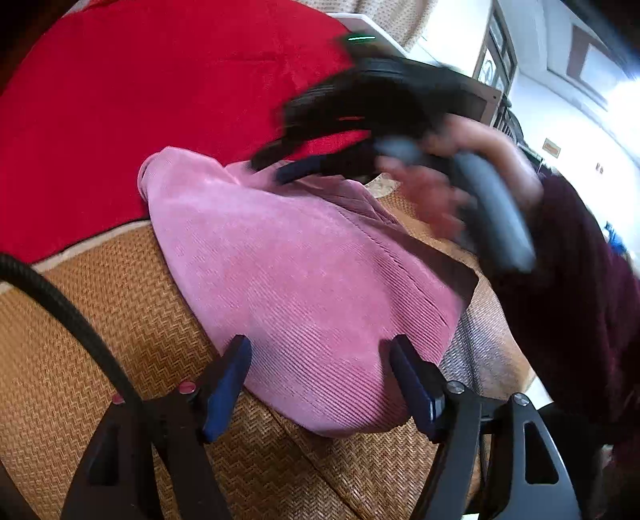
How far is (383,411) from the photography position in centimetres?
10.1

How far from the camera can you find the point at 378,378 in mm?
109

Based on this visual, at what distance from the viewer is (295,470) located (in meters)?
0.117

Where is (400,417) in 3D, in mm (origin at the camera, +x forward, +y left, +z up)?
(99, -39, -69)

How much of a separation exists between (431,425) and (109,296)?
0.827 ft

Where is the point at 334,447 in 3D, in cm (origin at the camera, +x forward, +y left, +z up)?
(13.1, -0.9, -11.3)

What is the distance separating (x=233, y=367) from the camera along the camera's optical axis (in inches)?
3.62

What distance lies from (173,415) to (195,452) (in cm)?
1.9

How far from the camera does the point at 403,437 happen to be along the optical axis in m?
0.141

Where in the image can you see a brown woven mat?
(120,300)

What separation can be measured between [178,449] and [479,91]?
0.884 metres

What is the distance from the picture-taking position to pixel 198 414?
0.063 meters

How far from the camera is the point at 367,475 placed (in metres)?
0.120

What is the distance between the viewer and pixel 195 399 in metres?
0.068
